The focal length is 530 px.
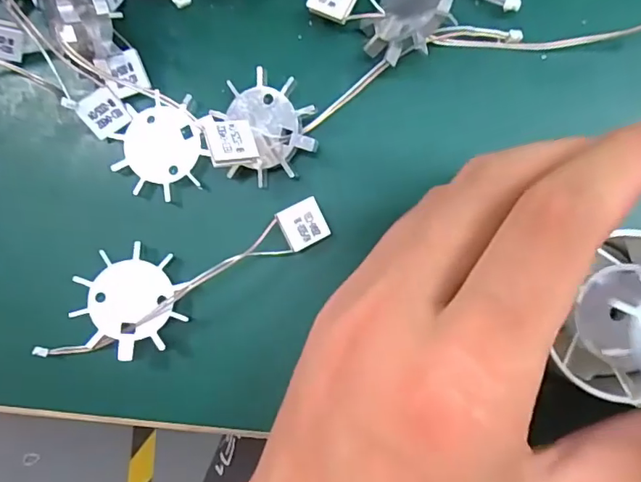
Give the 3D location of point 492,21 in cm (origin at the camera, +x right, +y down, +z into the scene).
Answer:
(6.4, -8.1, 19.6)

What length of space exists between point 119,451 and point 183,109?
675 mm

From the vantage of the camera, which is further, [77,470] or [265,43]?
[77,470]

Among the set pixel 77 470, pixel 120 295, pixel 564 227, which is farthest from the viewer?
pixel 77 470

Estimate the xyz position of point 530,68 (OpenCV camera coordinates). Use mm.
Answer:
(77, -64, 195)

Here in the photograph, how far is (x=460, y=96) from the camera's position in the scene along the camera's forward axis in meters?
0.20

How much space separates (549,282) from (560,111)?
0.11 meters

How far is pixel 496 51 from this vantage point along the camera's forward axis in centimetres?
19.5

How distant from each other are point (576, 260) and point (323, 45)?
13.0cm

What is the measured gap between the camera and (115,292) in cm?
18.9

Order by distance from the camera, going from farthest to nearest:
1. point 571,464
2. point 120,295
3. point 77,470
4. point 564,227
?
point 77,470, point 120,295, point 571,464, point 564,227

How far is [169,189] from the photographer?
0.650ft

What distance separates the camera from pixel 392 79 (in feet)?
0.65

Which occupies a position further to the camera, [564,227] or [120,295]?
[120,295]

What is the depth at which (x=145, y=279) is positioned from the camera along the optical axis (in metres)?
0.19

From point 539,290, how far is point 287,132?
108 millimetres

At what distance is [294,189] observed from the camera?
200mm

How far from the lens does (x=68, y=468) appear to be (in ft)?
2.18

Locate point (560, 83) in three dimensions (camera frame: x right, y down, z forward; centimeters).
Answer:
(8.8, -5.8, 19.4)

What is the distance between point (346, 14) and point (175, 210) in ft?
0.31

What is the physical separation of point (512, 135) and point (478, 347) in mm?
119

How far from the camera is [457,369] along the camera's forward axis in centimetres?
11.1
